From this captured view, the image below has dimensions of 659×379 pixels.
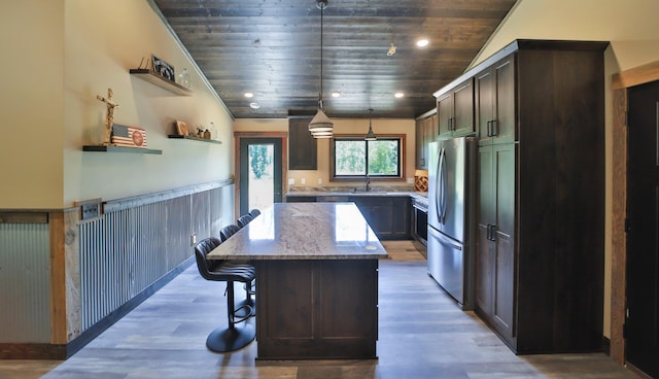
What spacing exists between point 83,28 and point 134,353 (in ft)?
8.18

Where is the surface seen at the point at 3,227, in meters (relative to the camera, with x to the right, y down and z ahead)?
(-2.34, 0.27, 2.59)

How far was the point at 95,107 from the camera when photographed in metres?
2.90

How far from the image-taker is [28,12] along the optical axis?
8.32 ft

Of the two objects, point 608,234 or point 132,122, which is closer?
point 608,234

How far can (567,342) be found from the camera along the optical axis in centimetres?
271

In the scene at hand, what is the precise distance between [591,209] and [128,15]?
14.0 ft

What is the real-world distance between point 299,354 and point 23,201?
225 cm

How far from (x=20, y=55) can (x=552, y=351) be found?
4.43 meters

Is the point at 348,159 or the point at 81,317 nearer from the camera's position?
the point at 81,317

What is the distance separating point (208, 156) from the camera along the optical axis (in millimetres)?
5617

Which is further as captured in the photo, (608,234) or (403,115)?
(403,115)

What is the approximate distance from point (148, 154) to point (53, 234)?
1381mm

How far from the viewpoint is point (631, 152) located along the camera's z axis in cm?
244

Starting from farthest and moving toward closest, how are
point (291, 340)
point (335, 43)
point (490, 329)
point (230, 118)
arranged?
1. point (230, 118)
2. point (335, 43)
3. point (490, 329)
4. point (291, 340)

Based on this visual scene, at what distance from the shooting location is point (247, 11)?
13.0ft

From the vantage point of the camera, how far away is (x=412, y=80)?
5.48m

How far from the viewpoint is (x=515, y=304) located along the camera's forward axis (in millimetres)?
2719

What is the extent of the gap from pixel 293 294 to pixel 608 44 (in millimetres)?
2889

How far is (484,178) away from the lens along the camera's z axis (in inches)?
127

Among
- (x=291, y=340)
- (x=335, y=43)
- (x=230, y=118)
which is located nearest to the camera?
(x=291, y=340)

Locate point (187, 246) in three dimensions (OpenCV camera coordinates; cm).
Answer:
(-192, 77, 488)

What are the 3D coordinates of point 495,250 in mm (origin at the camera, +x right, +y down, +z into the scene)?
(1397, 515, 3025)
